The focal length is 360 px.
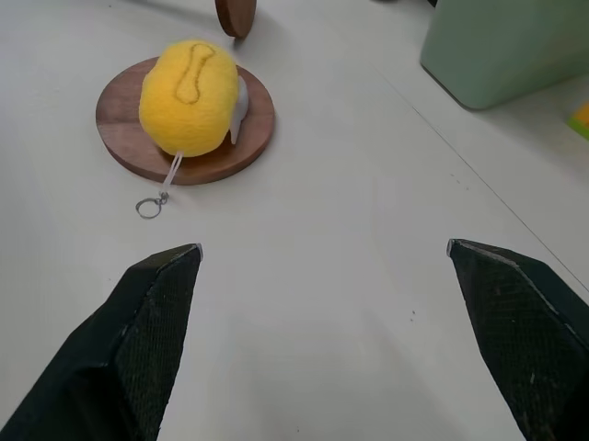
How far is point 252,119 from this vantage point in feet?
0.992

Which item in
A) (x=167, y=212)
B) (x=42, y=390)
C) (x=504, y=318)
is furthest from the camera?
(x=167, y=212)

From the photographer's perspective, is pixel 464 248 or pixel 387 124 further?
pixel 387 124

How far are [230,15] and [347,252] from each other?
242mm

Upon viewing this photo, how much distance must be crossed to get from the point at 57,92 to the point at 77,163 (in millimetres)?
81

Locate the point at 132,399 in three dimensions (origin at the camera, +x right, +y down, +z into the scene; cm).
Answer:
(-2.7, 3.0, 6.1)

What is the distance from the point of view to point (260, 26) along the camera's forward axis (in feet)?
1.282

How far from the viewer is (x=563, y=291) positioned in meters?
0.066

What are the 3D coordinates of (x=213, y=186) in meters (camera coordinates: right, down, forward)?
(-0.058, -0.026, 0.275)

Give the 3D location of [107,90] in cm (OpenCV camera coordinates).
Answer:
(-15.0, -10.7, 29.7)

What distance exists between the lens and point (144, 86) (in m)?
0.248

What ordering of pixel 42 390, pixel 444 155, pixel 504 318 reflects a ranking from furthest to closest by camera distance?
pixel 444 155 > pixel 504 318 > pixel 42 390

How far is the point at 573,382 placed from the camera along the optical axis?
0.059 meters

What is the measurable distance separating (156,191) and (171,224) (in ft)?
0.100

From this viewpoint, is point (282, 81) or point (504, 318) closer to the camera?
point (504, 318)

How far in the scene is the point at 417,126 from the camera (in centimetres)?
34.4

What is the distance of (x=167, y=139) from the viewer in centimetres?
24.0

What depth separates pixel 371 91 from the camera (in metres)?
0.360

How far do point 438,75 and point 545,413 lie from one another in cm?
38.1

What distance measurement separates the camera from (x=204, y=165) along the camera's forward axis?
0.273 metres

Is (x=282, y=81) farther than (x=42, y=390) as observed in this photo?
Yes

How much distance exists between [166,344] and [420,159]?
29.4 cm

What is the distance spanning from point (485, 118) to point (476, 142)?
41 millimetres
